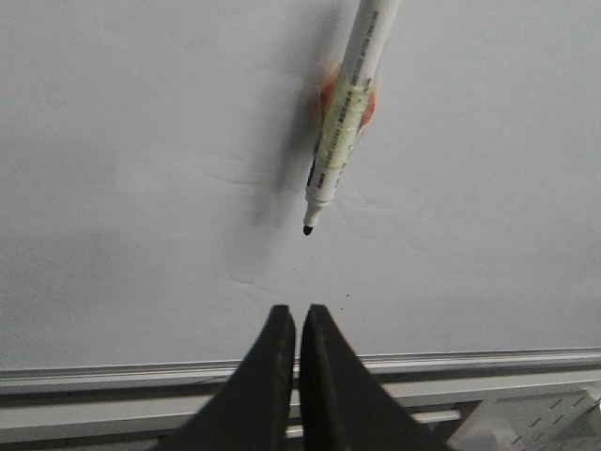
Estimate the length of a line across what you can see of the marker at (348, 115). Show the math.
True span ≈ 1.8 cm
Edge pixels: (325, 108), (364, 121)
Span in pixels = √((364 − 325)² + (121 − 108)²) = 41 px
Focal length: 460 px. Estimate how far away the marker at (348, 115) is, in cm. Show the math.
Depth = focal length × true span ÷ span in pixels = 460 × 1.8 ÷ 41 = 20.2 cm
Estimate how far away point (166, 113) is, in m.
0.20
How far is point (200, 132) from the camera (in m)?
0.21
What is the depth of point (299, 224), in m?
0.26
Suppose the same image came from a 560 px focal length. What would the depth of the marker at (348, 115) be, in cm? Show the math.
Depth = focal length × true span ÷ span in pixels = 560 × 1.8 ÷ 41 = 24.6 cm
